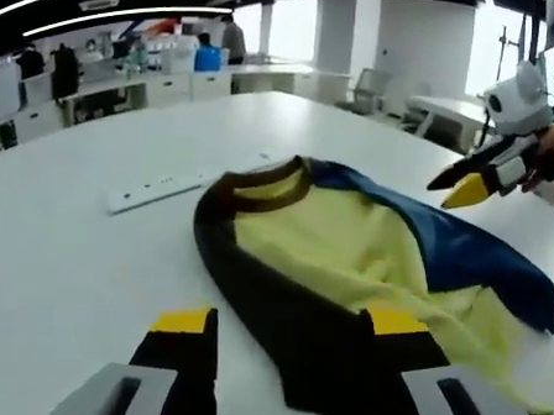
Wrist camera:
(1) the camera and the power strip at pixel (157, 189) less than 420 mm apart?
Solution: Yep.
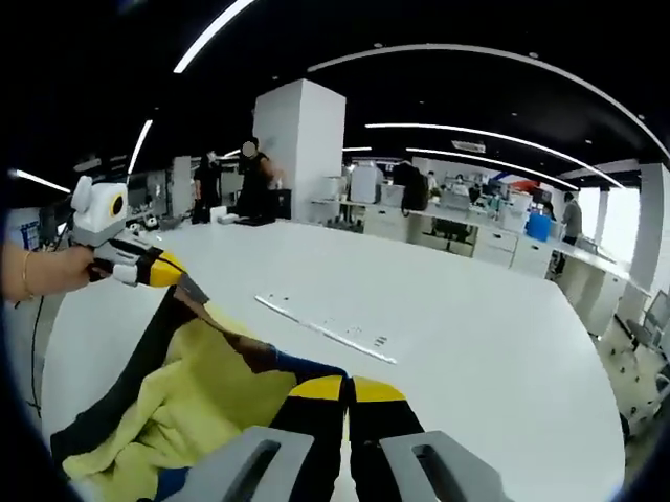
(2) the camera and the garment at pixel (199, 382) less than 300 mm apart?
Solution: Yep.
